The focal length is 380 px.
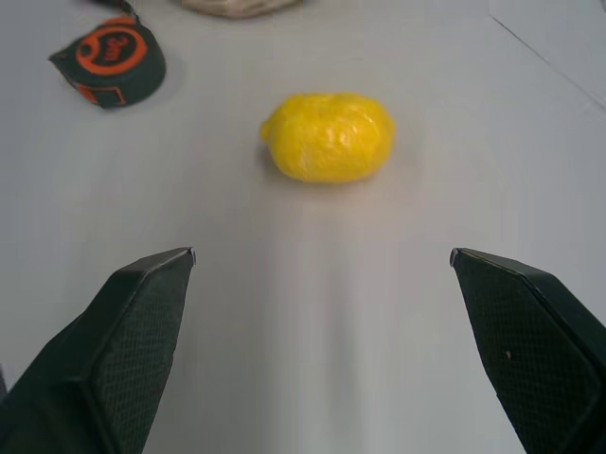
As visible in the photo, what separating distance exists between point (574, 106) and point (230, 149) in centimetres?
25.0

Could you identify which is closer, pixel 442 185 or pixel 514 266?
pixel 514 266

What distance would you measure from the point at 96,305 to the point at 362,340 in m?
0.15

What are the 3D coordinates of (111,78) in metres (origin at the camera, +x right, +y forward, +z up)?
(-0.117, 0.232, 0.093)

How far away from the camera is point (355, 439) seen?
17.5cm

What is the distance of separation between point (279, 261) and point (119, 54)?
17.1 centimetres

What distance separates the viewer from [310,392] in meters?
0.18

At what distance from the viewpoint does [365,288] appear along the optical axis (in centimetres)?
20.7

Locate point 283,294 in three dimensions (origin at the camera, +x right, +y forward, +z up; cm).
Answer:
(-0.8, 20.5, -3.7)

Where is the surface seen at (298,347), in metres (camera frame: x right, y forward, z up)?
(0.000, 0.194, -0.063)

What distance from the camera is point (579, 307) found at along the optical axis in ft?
0.21

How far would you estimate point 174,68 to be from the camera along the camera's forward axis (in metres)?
0.27

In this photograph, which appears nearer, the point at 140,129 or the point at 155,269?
the point at 155,269

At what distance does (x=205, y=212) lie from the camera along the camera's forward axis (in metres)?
0.23

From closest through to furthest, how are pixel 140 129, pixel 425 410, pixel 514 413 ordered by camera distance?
pixel 514 413, pixel 425 410, pixel 140 129

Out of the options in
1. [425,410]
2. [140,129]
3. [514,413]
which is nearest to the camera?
[514,413]

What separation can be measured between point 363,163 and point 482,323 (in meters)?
0.13

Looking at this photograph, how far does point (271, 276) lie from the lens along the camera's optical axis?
0.21 meters

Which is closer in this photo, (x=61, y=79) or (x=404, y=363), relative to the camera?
(x=404, y=363)

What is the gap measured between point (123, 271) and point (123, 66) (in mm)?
211

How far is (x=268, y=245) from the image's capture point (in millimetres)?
217

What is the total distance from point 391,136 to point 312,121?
0.05 m

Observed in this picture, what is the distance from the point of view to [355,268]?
0.21 meters
